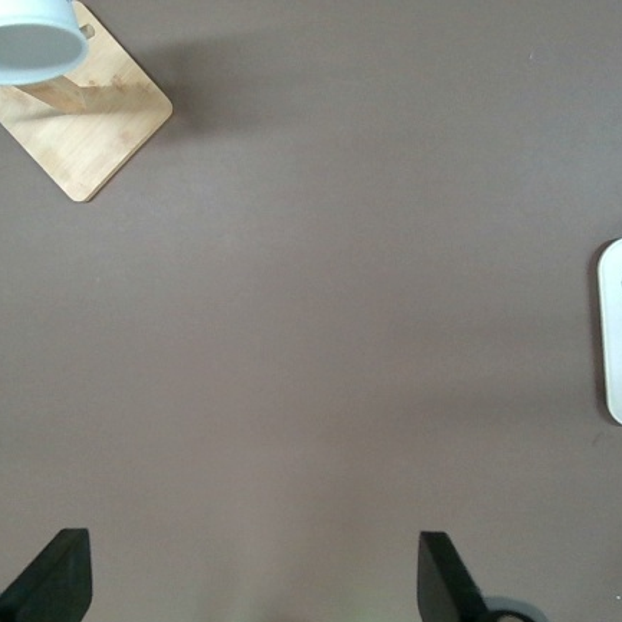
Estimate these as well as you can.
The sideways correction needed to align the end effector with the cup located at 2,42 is 18.0 cm left.
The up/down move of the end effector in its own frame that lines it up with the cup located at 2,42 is 24.8 cm up.
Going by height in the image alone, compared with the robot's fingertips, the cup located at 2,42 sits higher.
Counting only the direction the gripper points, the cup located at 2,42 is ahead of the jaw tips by 22.4 cm.
